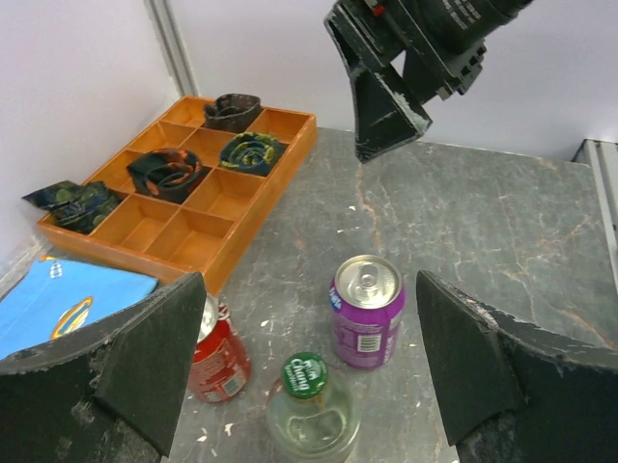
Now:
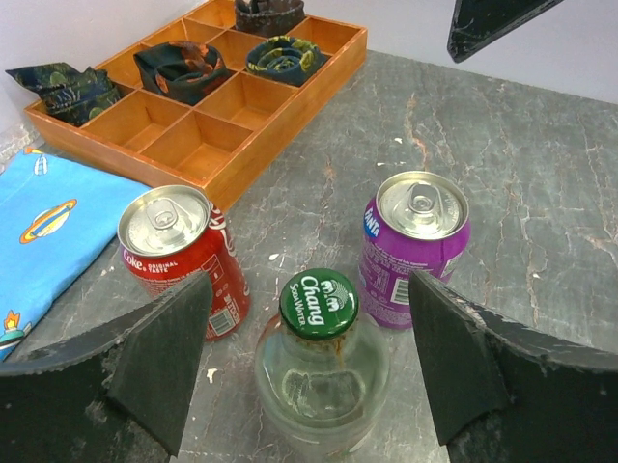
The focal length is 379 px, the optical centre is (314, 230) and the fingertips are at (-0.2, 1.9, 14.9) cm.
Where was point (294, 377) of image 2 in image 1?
[294, 421]
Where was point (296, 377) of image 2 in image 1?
[296, 421]
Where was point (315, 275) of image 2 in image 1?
[300, 357]
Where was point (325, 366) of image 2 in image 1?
[314, 411]
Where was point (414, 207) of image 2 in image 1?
[363, 284]
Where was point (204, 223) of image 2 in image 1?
[214, 317]
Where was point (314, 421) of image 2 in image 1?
[312, 449]
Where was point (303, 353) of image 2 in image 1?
[299, 406]
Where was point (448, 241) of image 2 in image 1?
[389, 306]
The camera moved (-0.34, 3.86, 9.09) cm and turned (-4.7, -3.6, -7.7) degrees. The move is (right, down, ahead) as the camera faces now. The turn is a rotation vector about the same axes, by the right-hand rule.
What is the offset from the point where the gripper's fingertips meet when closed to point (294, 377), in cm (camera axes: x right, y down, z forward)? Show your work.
Match in image 1: (294, 421)
Lens distortion: small
Without the rotation = (294, 421) rotated by (4.7, 3.6, 7.7) degrees = (296, 380)
Shift in y = 380 - 377 = 3 px, too small to triangulate
Depth ≈ 14.7 cm
Right of the camera = (x - centre x) × depth / focal length = (294 - 314) × 14.7 / 379 = -0.8 cm
Down from the camera = (y - centre y) × depth / focal length = (377 - 230) × 14.7 / 379 = 5.7 cm
Offset = (right, down, depth) - fingertips = (-0.8, 5.7, 14.7) - (-0.2, 1.9, 14.9) = (-0.6, 3.8, -0.2) cm
Is that point where the fingertips would close? no
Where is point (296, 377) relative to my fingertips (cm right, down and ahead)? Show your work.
Match in image 1: (296, 421)
Lens distortion: small
Without the rotation = (296, 421) rotated by (4.7, 3.6, 7.7) degrees = (298, 381)
Shift in y = 381 - 377 = 4 px, too small to triangulate
Depth ≈ 14.6 cm
Right of the camera = (x - centre x) × depth / focal length = (296 - 314) × 14.6 / 379 = -0.7 cm
Down from the camera = (y - centre y) × depth / focal length = (377 - 230) × 14.6 / 379 = 5.7 cm
Offset = (right, down, depth) - fingertips = (-0.7, 5.7, 14.6) - (-0.2, 1.9, 14.9) = (-0.5, 3.8, -0.3) cm
Is that point where the fingertips would close? no
